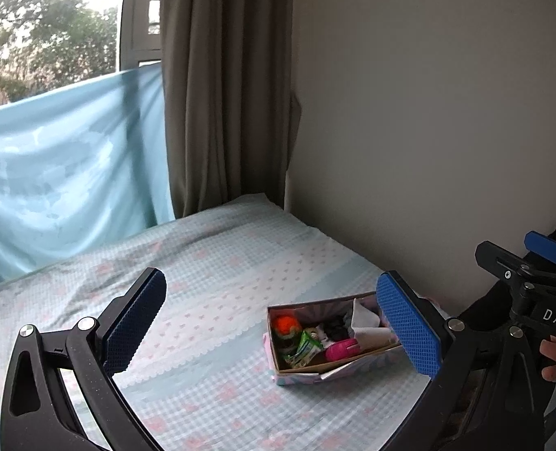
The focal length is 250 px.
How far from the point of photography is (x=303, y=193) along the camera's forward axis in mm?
1187

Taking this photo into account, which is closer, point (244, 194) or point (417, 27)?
point (417, 27)

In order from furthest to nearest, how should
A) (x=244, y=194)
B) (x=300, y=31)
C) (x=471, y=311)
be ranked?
(x=244, y=194), (x=300, y=31), (x=471, y=311)

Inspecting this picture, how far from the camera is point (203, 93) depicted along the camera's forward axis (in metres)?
0.770

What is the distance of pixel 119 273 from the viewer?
687mm

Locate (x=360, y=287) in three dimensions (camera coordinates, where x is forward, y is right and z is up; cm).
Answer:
(75.3, 26.1, -20.1)

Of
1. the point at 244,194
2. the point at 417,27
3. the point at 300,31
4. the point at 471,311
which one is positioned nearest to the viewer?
the point at 417,27

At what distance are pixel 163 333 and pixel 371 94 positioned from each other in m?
0.988

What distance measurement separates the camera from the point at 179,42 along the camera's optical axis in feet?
2.090

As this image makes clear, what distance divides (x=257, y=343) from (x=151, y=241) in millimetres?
493

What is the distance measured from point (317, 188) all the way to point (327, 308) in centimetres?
63.3

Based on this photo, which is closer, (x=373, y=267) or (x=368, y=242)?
(x=373, y=267)

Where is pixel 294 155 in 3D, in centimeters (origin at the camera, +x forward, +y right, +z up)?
(114.7, 7.7, 32.5)

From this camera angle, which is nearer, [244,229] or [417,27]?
[417,27]

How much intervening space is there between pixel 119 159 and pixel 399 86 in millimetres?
1105

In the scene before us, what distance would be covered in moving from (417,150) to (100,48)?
1.233 metres

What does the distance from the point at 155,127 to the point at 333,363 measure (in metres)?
1.034

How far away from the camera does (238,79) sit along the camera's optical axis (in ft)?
2.869

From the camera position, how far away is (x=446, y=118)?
58.5 cm

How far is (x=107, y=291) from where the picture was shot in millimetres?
639

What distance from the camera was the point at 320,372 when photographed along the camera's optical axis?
0.459 meters

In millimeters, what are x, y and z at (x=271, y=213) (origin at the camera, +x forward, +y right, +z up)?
(1054, -29, 50)

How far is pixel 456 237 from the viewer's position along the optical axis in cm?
68.7
